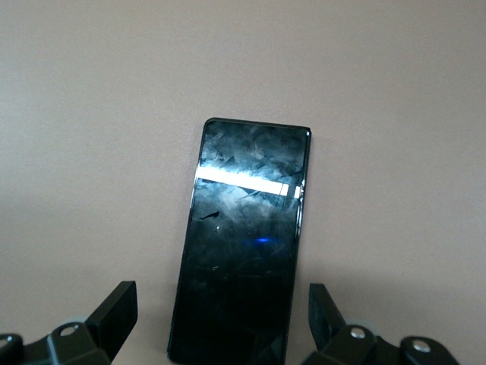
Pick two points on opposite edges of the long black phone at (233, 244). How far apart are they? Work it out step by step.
Real size ≈ 7.2 cm
Edges: (185, 238), (297, 252)
Apparent size = √((297 - 185)² + (252 - 238)²) = 113 px
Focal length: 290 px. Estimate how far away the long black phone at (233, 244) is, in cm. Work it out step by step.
Distance from the camera = focal length · real size / apparent size = 290 · 7.2 / 113 = 18.5 cm
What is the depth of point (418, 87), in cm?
20.3
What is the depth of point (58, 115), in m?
0.219
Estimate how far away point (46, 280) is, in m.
0.204
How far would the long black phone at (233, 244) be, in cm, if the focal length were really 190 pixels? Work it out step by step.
Distance from the camera = focal length · real size / apparent size = 190 · 7.2 / 113 = 12.1 cm
